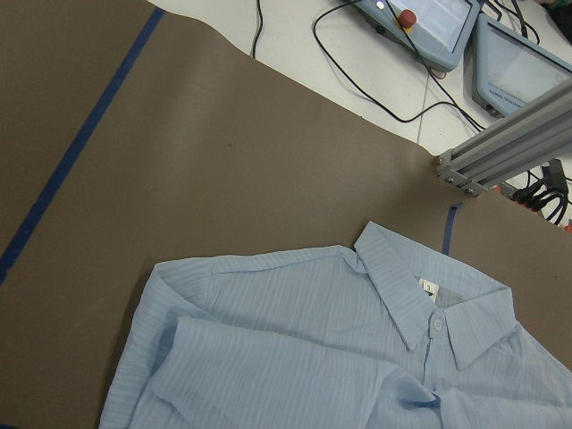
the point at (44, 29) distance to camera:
37.8 centimetres
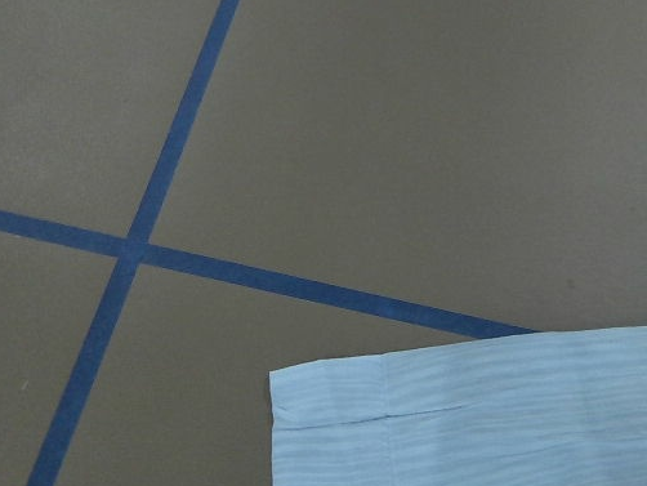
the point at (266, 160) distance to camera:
30.1 centimetres
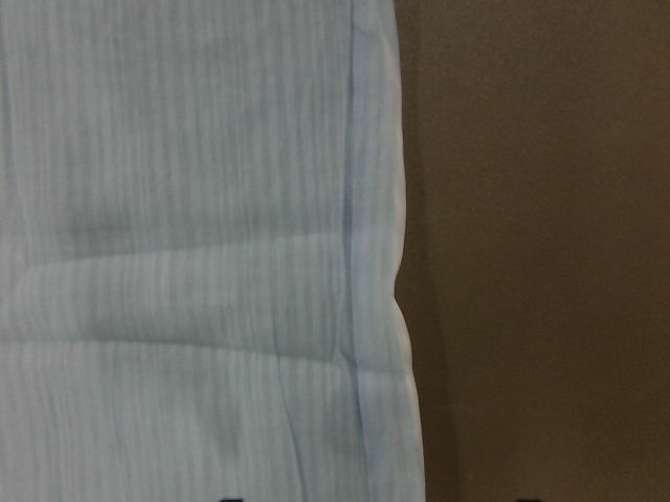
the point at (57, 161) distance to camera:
16.3 centimetres
